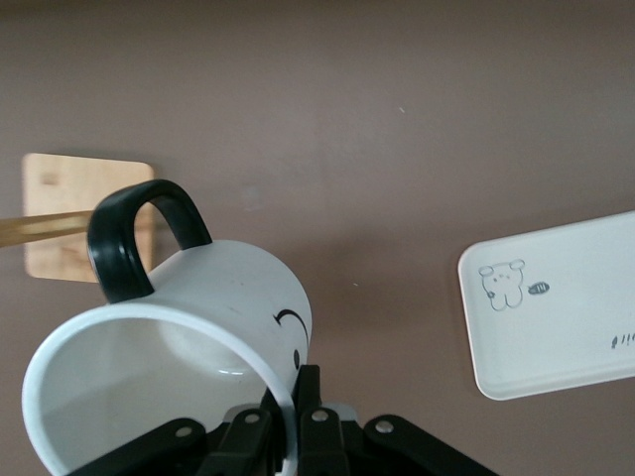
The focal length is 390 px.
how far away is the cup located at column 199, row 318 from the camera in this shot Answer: Close to 11.7 cm.
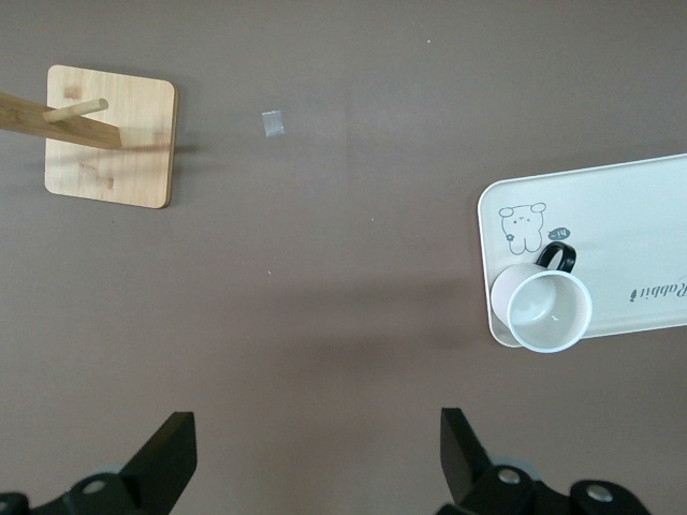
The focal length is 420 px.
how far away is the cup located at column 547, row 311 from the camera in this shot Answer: Close to 54.7 cm.
